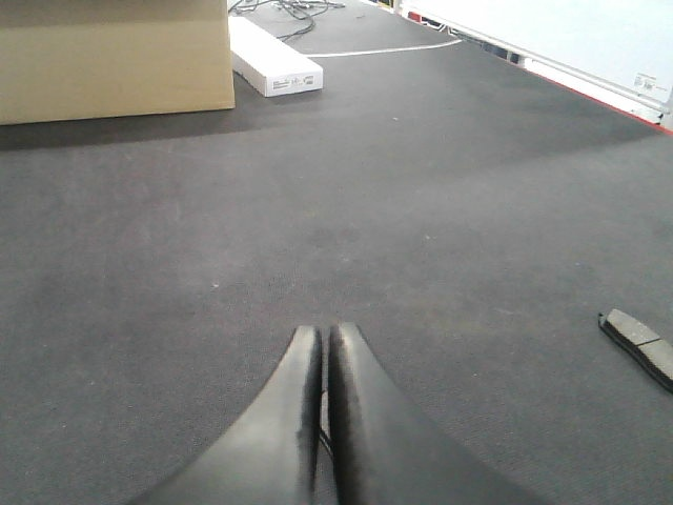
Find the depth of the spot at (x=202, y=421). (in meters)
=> 0.425
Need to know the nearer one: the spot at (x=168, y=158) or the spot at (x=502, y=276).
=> spot at (x=502, y=276)
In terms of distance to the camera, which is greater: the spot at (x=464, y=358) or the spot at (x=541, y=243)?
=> spot at (x=541, y=243)
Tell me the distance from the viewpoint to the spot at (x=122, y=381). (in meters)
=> 0.456
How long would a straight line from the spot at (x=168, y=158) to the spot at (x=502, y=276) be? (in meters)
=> 0.543
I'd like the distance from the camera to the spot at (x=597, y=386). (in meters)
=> 0.465
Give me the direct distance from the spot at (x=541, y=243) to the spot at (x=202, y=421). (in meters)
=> 0.457
